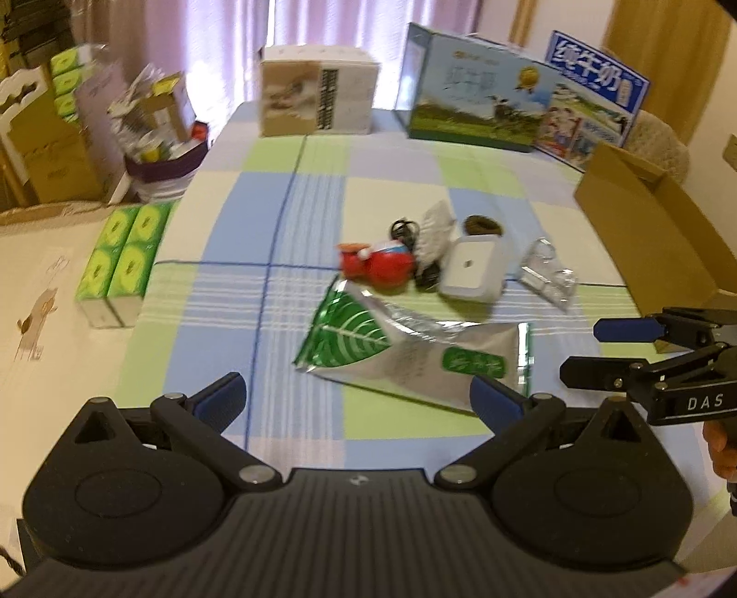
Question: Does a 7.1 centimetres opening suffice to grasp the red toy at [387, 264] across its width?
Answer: Yes.

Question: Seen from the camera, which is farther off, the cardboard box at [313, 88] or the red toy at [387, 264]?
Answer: cardboard box

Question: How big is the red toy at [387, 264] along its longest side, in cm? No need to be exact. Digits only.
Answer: 7

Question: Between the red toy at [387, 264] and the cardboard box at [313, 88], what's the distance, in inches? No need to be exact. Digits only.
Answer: 13

